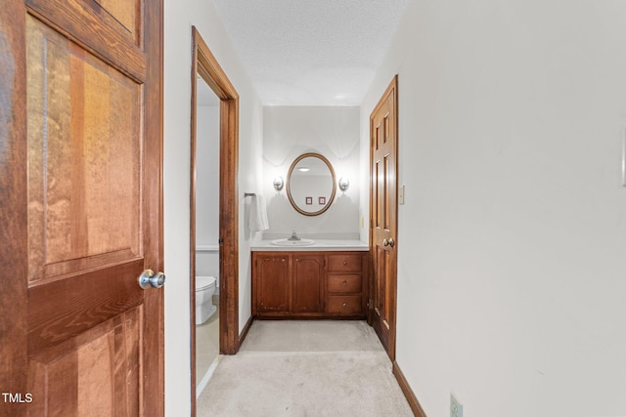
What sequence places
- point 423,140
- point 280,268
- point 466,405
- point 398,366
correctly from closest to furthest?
point 466,405 < point 423,140 < point 398,366 < point 280,268

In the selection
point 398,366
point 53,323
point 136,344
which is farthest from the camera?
point 398,366

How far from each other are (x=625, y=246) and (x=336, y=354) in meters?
2.15

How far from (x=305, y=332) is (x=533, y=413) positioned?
7.26ft

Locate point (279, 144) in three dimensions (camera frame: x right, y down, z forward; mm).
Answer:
(-405, -774, 3734)

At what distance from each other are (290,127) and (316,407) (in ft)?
9.49

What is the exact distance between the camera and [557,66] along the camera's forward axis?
30.0 inches

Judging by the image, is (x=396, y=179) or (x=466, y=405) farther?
(x=396, y=179)

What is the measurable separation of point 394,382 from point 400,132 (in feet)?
5.48

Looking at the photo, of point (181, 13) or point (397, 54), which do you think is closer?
point (181, 13)

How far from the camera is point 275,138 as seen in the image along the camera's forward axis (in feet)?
12.2

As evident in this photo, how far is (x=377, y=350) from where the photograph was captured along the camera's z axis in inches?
98.9

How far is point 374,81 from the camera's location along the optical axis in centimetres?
296

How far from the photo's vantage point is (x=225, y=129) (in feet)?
7.93

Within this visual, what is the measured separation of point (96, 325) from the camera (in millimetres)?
823

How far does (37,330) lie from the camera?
0.65 metres

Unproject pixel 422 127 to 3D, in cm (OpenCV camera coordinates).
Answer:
(60, -45, 172)

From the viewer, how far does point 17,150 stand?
60 cm

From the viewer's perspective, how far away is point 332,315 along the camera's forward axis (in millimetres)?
3166

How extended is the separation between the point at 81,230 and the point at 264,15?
185cm

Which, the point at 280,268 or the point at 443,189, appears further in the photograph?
the point at 280,268

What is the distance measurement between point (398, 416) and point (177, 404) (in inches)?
45.6

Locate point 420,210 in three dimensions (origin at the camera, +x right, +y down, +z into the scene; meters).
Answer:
(0.60, 0.01, 1.74)
